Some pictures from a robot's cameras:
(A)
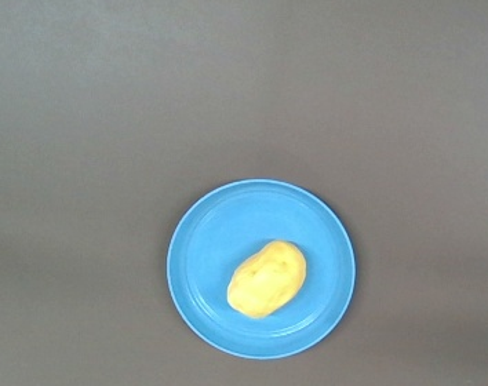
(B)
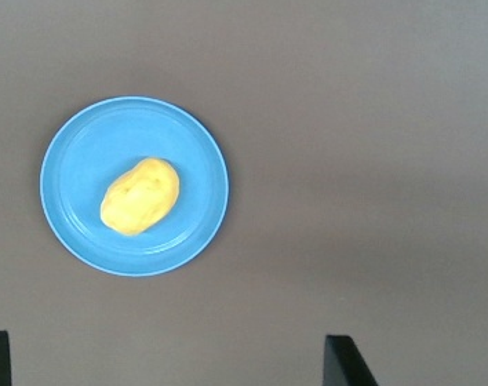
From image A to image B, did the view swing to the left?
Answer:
No
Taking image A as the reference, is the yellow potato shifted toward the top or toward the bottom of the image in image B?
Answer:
Toward the top
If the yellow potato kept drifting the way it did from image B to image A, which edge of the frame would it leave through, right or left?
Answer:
Right
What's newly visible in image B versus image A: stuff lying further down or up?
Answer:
Down
